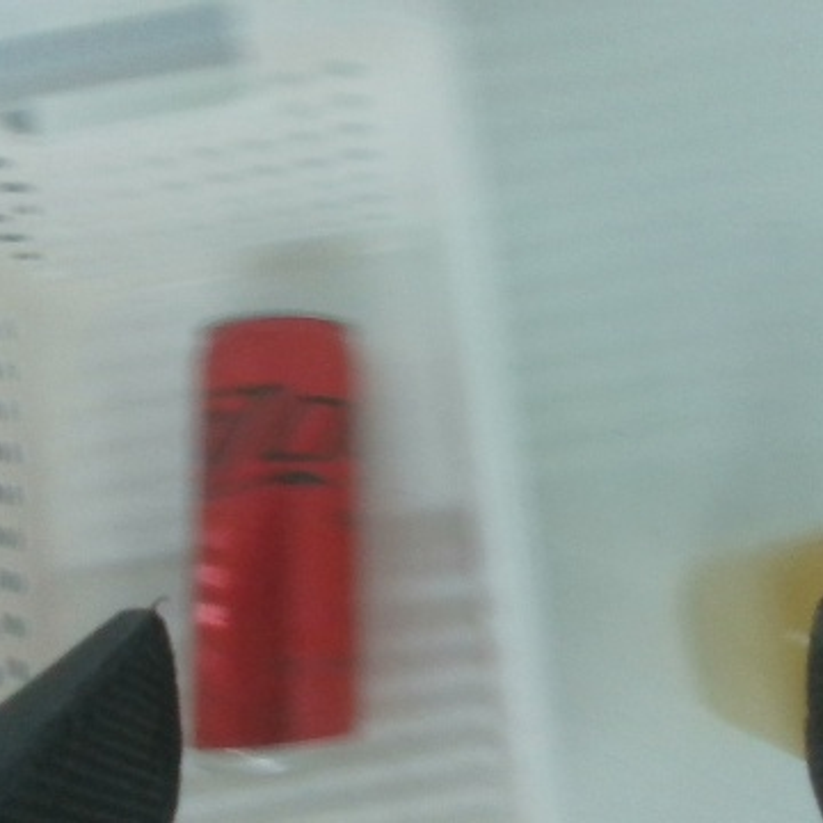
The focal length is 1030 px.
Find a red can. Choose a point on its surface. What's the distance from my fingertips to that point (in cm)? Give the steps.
Where the fingertips would meet: pixel (501, 665), depth ≈ 11.9 cm
Red can: pixel (277, 504), depth ≈ 31.8 cm
Forward = object depth − fingertip depth = 31.8 − 11.9 = 19.9 cm
Right of the fingertips ≈ -6.2 cm
Down from the fingertips ≈ -0.2 cm
Total distance = √(forward² + right² + down²) = √(19.9² + (-6.2)² + (-0.2)²) = 20.8 cm
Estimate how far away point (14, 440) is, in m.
0.369
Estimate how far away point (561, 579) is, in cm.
38.6
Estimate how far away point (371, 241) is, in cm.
40.5
